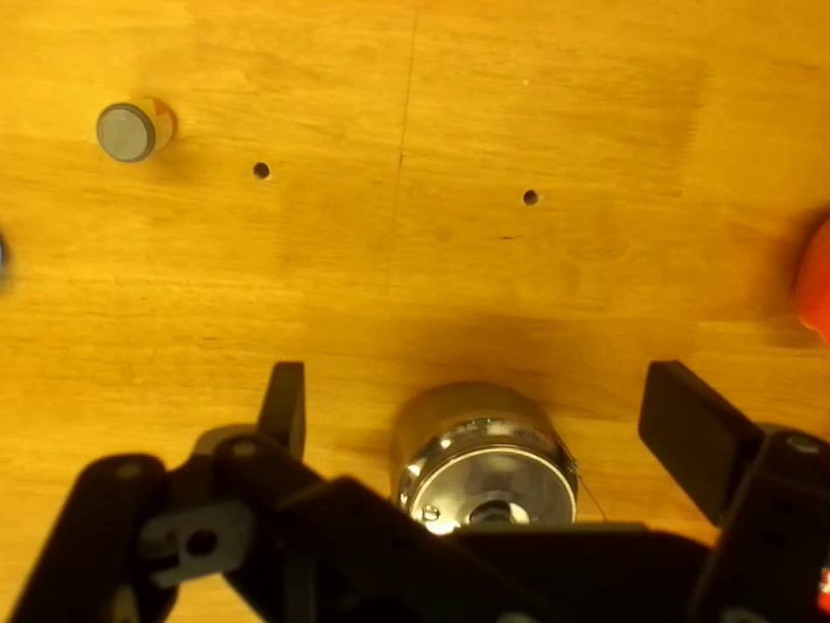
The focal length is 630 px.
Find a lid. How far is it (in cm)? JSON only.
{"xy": [126, 131], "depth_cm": 31.7}
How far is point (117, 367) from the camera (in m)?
0.416
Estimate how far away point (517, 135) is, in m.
0.366
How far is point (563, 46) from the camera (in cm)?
35.0
